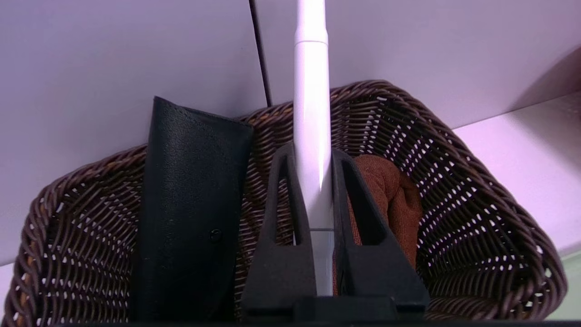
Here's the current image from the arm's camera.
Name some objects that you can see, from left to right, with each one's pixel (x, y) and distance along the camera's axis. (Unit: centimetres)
black leather case: [196, 163], 18.7 cm
brown cloth: [395, 195], 23.8 cm
brown wicker basket: [480, 255], 19.2 cm

